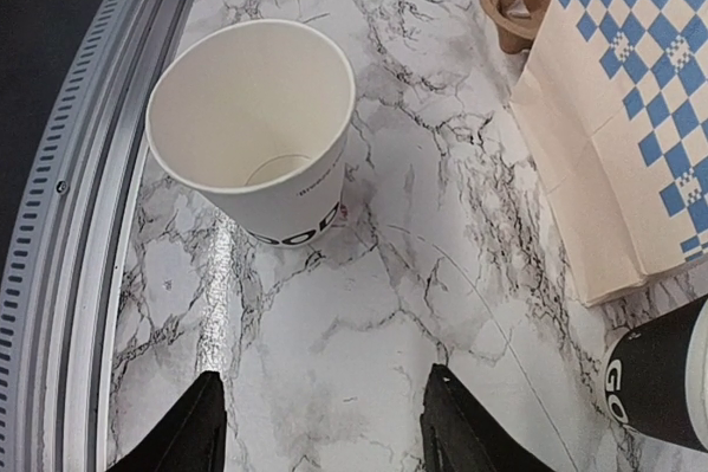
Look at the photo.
**For the next grasp on the cup located at (249, 111), shift left or shift right?**
Easy: left.

**In the approach direction, what's the distance between the fingertips and the cup located at (249, 111)?**
I'd say 149 millimetres.

